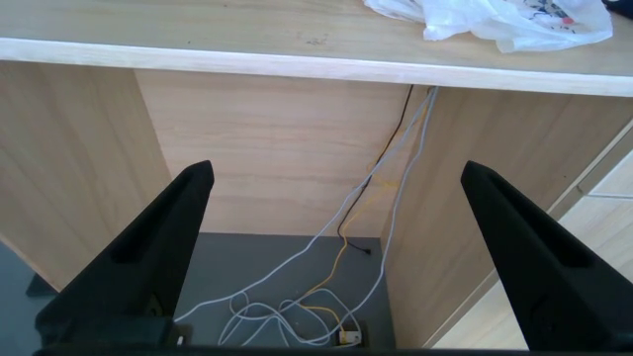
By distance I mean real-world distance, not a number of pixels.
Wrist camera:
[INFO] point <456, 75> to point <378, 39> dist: 8.1 centimeters
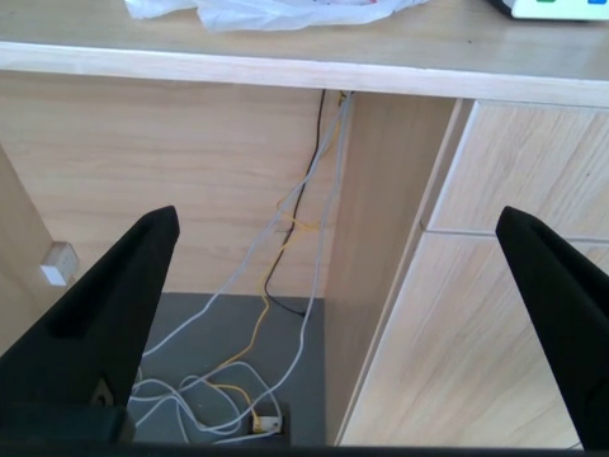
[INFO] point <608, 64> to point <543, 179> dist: 9.3 centimeters
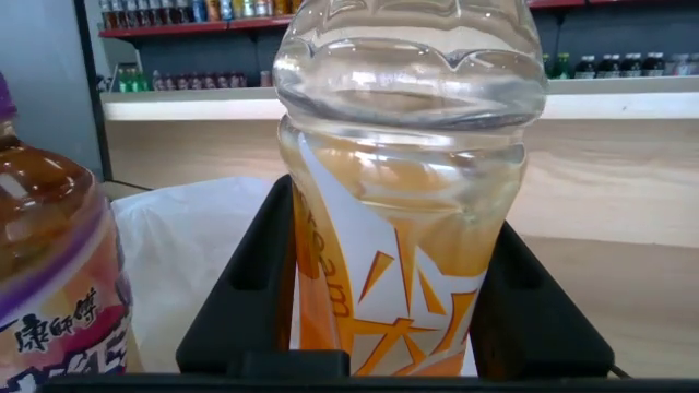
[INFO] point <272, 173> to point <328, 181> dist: 41.4 centimeters
